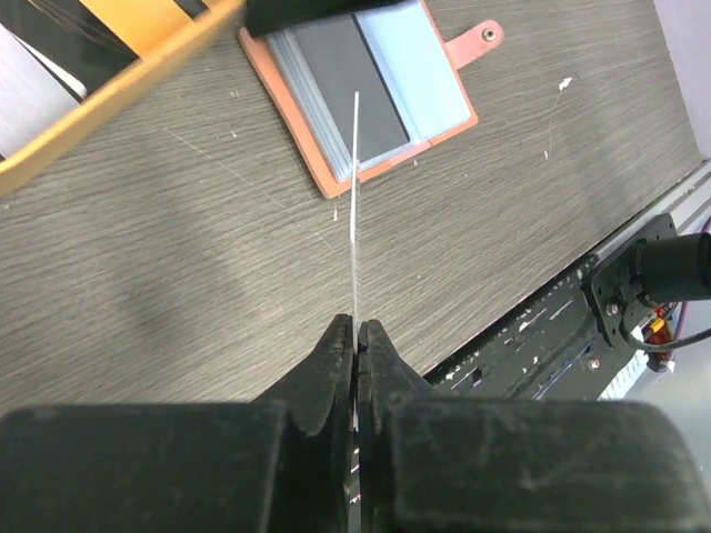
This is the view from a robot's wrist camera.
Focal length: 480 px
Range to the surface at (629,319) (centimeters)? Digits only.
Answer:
44.0
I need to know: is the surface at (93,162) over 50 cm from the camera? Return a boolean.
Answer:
False
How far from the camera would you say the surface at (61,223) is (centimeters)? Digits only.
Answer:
20.4
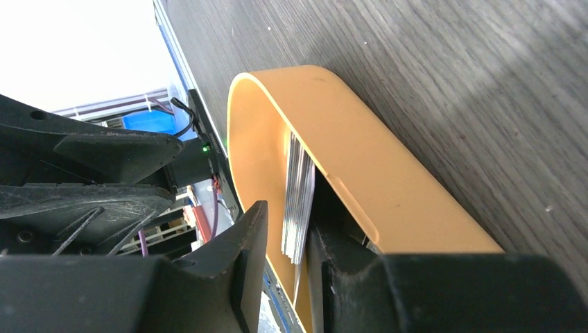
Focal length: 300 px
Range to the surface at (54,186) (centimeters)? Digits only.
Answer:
14.4
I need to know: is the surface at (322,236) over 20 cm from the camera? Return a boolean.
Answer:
False
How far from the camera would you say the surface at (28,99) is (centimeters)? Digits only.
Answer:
58.6
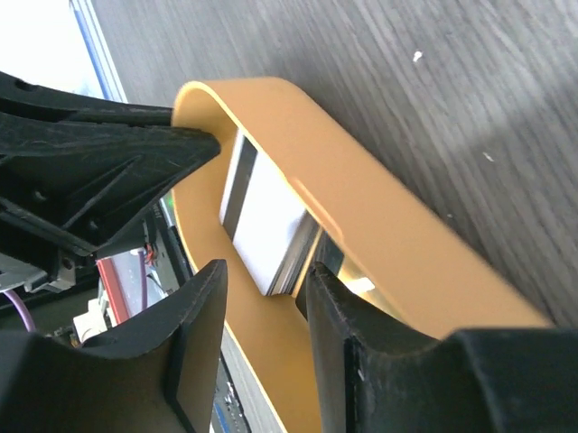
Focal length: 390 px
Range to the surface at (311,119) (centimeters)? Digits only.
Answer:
14.0
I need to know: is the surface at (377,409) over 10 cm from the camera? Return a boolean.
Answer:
False
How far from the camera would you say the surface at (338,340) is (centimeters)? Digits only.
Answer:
7.7
